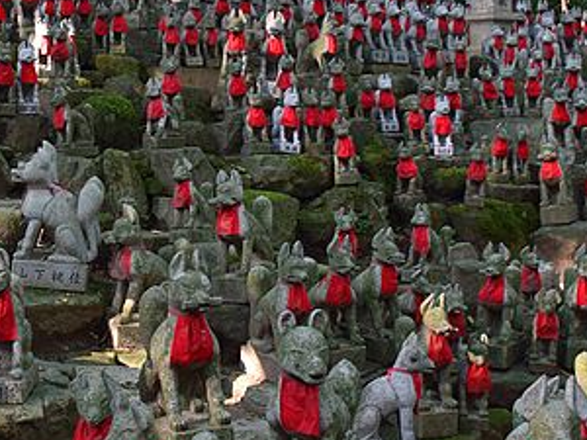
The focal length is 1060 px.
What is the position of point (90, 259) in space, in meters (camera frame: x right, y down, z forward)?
(-1.48, 0.29, 7.72)

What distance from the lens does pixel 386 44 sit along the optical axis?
16.5 m

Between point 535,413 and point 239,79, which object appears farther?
point 239,79

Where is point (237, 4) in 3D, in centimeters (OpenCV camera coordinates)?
(-82, -320, 1561)

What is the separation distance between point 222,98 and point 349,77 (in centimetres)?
256

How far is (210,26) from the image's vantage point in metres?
14.4

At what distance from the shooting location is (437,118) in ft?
43.0

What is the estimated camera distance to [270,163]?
11.4 metres

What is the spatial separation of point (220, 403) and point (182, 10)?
10193 mm

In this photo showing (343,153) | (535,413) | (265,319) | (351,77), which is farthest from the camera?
(351,77)

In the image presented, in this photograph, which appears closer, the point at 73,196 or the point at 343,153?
the point at 73,196

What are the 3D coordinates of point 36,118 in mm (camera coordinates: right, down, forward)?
(-2759, -1082, 11163)

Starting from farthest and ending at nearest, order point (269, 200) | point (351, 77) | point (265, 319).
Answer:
point (351, 77) > point (269, 200) > point (265, 319)

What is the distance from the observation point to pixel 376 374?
306 inches

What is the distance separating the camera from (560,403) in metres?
4.37

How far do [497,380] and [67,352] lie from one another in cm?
339

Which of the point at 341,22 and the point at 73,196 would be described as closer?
the point at 73,196

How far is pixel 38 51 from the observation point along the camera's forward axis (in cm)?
1215

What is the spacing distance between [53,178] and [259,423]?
2591mm

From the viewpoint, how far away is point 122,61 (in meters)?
13.3

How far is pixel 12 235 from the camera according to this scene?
27.0ft

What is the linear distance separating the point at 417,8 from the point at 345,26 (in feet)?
8.85

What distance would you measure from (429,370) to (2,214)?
11.7 ft
